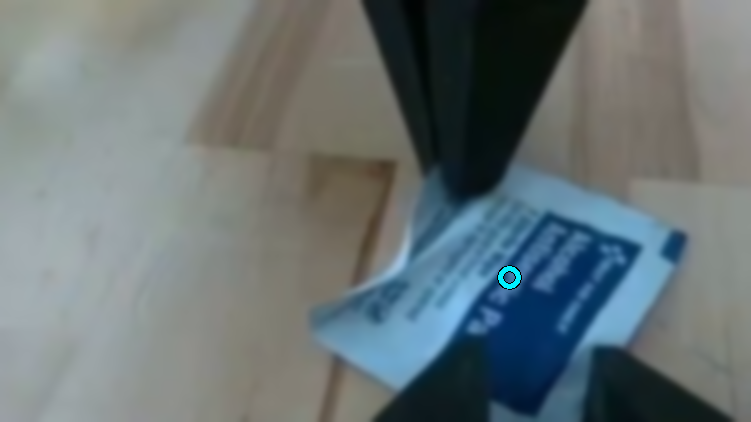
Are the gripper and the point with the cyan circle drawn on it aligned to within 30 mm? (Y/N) Y
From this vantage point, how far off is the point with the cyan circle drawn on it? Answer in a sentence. The depth is 106 mm.
